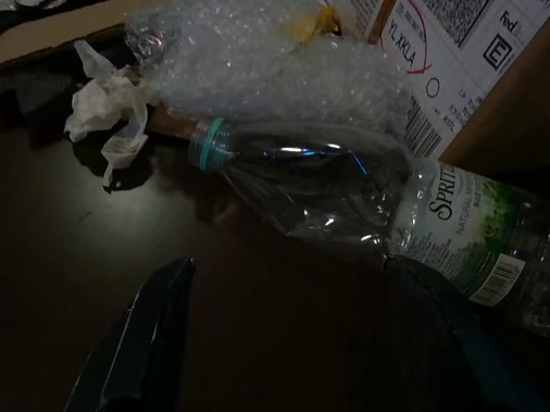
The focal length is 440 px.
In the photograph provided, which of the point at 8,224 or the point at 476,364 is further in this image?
the point at 8,224

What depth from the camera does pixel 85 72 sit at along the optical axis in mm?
251

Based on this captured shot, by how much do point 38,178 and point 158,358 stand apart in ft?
0.657

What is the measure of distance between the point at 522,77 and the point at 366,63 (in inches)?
3.26

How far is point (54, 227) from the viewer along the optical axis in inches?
8.58

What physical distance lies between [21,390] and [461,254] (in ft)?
0.629

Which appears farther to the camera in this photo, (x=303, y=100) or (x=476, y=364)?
(x=303, y=100)

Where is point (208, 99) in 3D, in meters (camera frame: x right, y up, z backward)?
(-0.035, 0.056, -0.230)

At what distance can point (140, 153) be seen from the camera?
25.7cm

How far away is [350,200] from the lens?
222mm

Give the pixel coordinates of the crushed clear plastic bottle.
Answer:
[373,206]

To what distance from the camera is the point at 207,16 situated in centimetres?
24.3

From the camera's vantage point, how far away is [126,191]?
0.240m

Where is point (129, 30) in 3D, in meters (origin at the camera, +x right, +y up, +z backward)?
(-0.082, 0.099, -0.245)

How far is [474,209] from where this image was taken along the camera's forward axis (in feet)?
0.647

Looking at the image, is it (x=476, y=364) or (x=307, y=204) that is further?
(x=307, y=204)

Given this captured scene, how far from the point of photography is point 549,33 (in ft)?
0.545

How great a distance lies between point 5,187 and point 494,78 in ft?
0.801
